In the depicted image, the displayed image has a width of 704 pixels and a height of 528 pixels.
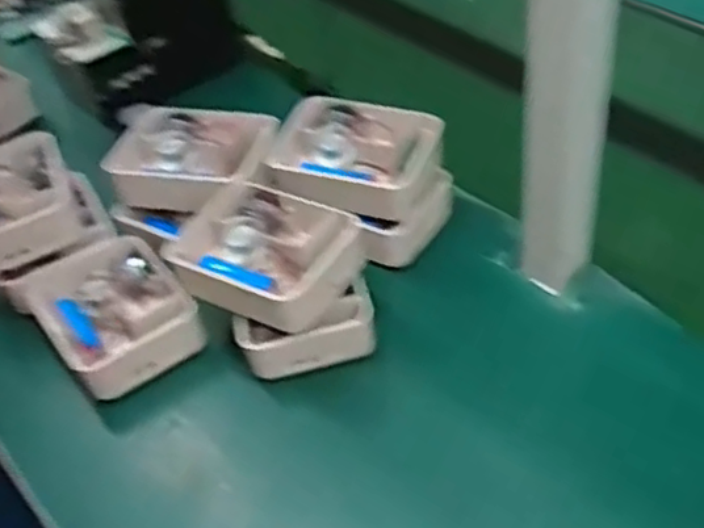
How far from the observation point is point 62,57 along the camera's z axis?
916mm

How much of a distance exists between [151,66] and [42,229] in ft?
0.955

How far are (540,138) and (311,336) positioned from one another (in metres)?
0.218

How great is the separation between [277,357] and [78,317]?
0.599ft

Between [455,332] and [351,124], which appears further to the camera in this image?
[351,124]

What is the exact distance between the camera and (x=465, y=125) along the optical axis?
1042 millimetres

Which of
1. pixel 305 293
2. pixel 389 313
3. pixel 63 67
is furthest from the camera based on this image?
pixel 63 67

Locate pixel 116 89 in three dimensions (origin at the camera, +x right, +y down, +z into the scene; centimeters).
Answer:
(-24.7, -18.3, 92.4)

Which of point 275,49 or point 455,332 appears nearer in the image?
point 455,332

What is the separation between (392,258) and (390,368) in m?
0.097

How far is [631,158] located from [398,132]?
0.243 m

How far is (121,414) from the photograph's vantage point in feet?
2.170

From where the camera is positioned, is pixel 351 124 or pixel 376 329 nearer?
pixel 376 329

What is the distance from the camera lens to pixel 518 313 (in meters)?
0.675

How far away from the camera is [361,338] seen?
642 mm

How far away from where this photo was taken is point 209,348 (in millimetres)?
682

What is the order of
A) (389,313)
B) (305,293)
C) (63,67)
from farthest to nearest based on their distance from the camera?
(63,67) → (389,313) → (305,293)

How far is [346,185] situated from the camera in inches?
27.73

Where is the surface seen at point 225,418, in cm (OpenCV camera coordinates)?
(-9.5, 11.8, 64.1)

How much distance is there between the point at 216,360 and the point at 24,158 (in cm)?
26.2

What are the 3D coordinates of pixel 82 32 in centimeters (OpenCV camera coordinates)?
(-28.5, -24.6, 93.9)

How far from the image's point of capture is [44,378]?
692 millimetres

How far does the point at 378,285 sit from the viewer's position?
2.239ft
